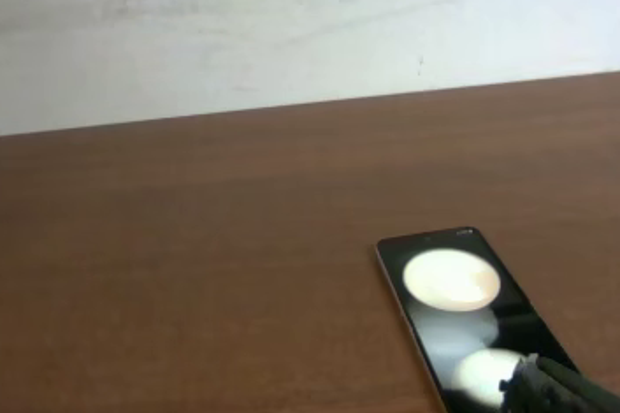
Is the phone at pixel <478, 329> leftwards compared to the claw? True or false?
false
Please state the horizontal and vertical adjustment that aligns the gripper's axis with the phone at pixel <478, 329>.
You'd move 0.122 m right and 0.136 m down.
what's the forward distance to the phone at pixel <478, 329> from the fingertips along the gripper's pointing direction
That'd be 0.172 m.
